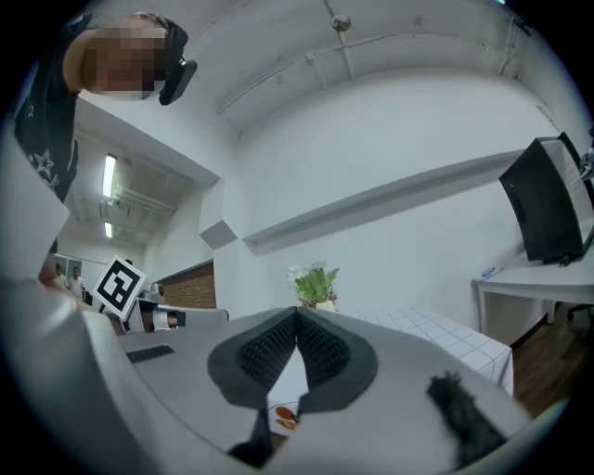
Pixel (327, 201) or pixel (299, 224), farther from camera? Tell me briefly.

I'd go with pixel (299, 224).

Camera distance of pixel (191, 236)? Tell me briefly.

151.3 centimeters, roughly.

In three-dimensional space, how far apart are pixel (299, 224) and pixel (247, 278)? Tell me briefly.

60.8 centimeters

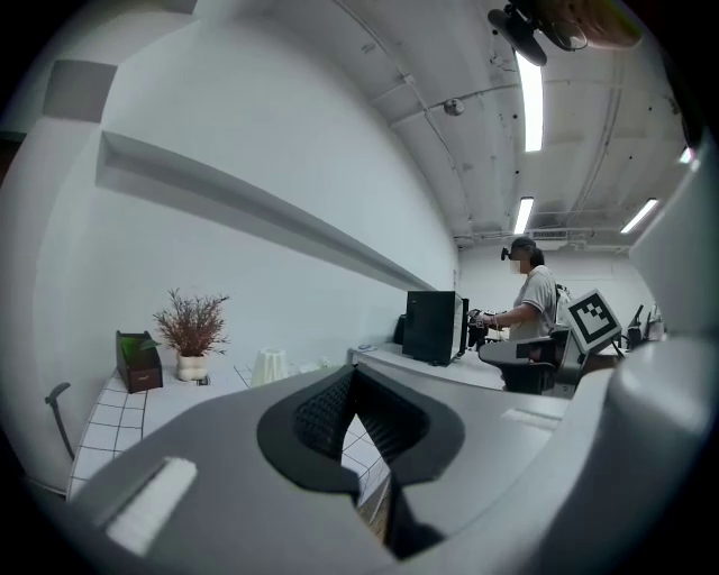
The vase near (270, 366) or pixel (328, 171), farther from camera? Tell me briefly.

I'd go with pixel (328, 171).

Camera distance of pixel (363, 153)? Tell me briefly.

108.3 centimeters, roughly.

In three-dimensional space, how far apart are the vase near (270, 366) and pixel (272, 198)? Tell me briefly.

68.8 centimeters

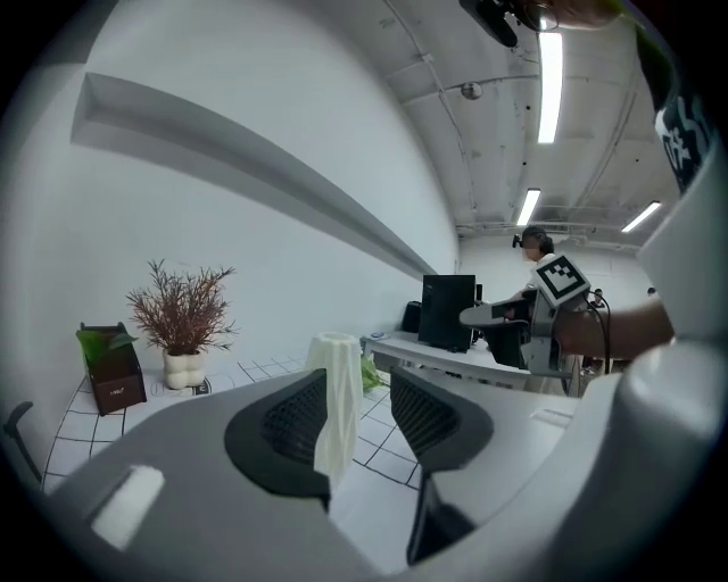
Pixel (229, 152) or the vase near (336, 398), farther from camera? Tell me briefly.

I'd go with pixel (229, 152).

Camera distance of pixel (418, 425)? Tell me briefly.

8.1 centimeters, roughly.

In three-dimensional space, how far apart are pixel (438, 222) and the vase near (336, 398)? Tell me briefly.

254.0 centimeters

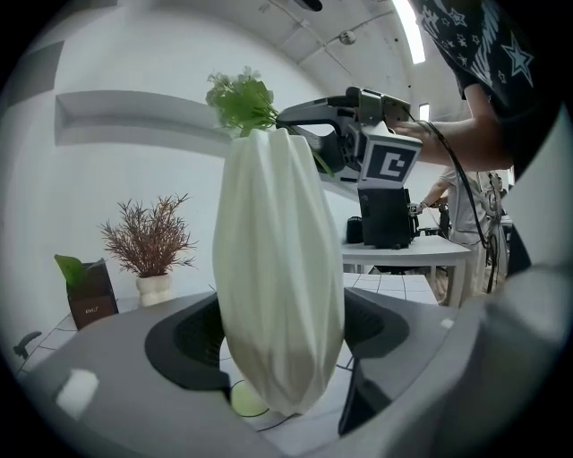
The vase near (277, 269) or pixel (365, 165), farther from camera? Tell me briefly.

I'd go with pixel (365, 165).

Camera distance of pixel (162, 266)? Tell me briefly.

25.0 centimeters, roughly.

In three-dimensional space, how far apart are pixel (198, 204) and the vase near (277, 269)? Tell me briefly.

58.6 centimeters

